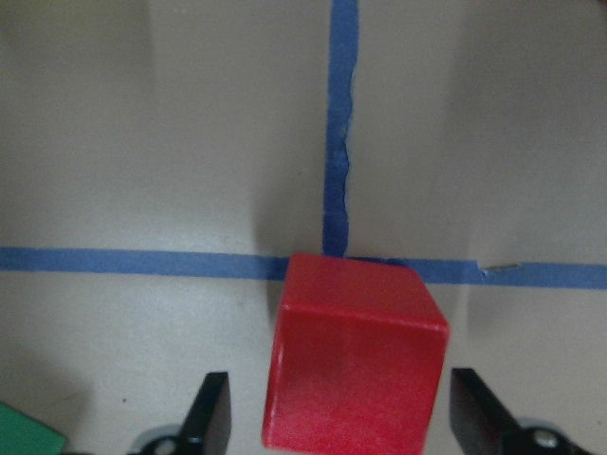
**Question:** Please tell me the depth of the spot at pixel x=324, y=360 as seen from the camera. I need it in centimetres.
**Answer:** Depth: 12.6 centimetres.

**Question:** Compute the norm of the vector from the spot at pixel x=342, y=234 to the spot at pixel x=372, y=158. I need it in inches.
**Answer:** approx 1.2 inches

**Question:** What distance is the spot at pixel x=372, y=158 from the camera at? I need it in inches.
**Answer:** About 6.3 inches.

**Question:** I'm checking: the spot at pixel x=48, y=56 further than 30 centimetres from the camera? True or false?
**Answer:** False

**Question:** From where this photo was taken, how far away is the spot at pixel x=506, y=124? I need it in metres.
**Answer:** Somewhere near 0.155 metres.

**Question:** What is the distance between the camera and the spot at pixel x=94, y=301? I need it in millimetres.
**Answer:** Its depth is about 179 millimetres.

